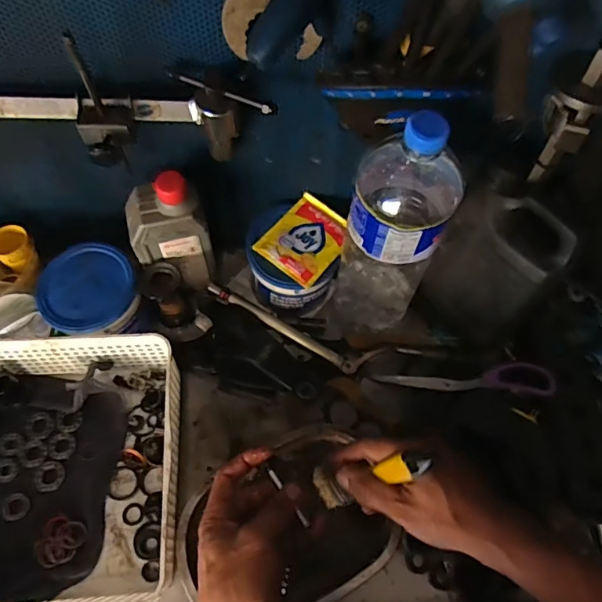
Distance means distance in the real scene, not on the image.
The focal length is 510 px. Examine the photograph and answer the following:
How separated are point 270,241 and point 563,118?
0.980ft

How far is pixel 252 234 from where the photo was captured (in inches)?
22.05

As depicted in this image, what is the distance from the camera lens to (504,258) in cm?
49.7

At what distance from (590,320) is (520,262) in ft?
0.480

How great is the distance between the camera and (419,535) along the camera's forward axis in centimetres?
41.3

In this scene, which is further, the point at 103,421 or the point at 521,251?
the point at 103,421

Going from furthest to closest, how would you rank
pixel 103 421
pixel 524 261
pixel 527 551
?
1. pixel 103 421
2. pixel 524 261
3. pixel 527 551

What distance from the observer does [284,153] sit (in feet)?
1.715

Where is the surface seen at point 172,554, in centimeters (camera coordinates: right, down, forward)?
(-12.3, 24.3, 48.4)

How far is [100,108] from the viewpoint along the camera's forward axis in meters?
0.411

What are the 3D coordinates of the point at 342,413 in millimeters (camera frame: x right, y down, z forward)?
(48, 128, 576)

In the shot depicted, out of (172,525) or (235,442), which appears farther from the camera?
(235,442)

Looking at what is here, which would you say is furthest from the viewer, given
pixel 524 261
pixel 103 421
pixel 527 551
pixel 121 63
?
pixel 103 421

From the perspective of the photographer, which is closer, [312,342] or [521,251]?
[521,251]

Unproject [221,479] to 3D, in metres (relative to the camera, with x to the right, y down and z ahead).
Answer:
(-0.072, 0.161, 0.457)

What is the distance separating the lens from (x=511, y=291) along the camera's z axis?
50.6cm

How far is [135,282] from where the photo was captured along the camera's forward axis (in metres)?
0.551

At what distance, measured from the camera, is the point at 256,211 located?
1.949ft

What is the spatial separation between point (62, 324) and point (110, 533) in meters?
0.215

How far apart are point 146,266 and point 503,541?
0.422 m

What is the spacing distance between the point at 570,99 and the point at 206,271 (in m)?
0.400

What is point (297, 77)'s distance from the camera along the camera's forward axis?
0.422 m

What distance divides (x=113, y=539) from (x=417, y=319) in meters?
0.416
